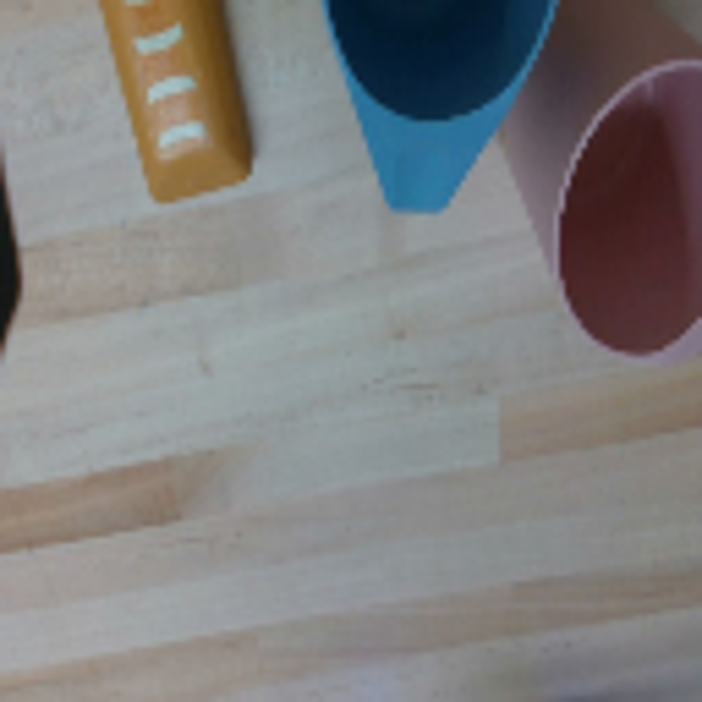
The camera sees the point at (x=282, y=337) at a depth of 34.8 cm.
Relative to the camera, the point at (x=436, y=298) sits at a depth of 34.2 cm.
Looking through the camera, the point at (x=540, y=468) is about 38.2 cm away.
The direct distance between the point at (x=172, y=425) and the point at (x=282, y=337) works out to 7.3 cm.
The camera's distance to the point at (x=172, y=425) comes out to 36.7 cm.
